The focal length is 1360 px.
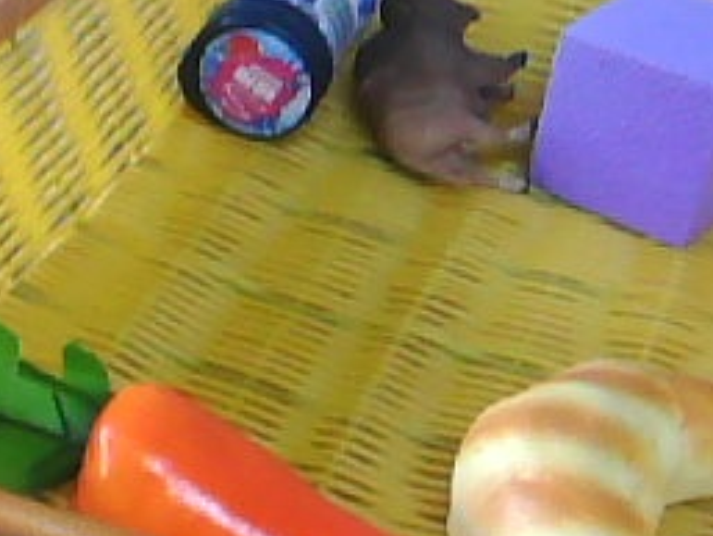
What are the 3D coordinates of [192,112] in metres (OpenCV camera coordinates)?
(-0.058, -0.055, 0.487)

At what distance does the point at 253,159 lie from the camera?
47.2 centimetres

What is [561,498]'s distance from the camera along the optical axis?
0.31m

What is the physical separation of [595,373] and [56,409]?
0.14 meters

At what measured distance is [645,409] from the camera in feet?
1.13

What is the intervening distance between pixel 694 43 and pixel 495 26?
0.10 m

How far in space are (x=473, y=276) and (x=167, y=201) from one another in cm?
10.1

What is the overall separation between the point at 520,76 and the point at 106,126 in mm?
169

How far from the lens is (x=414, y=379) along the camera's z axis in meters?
0.40

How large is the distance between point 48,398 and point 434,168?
0.674 feet

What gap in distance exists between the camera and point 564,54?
0.46 m

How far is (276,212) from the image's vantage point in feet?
1.48

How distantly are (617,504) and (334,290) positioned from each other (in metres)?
0.14

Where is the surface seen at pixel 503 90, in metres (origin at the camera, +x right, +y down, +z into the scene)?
(0.052, -0.063, 0.506)

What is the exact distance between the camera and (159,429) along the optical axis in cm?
29.5

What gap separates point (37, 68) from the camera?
0.40m

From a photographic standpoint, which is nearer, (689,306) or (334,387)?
(334,387)

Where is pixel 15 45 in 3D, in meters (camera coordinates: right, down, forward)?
(-0.099, -0.064, 0.392)

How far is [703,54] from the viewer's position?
1.488ft
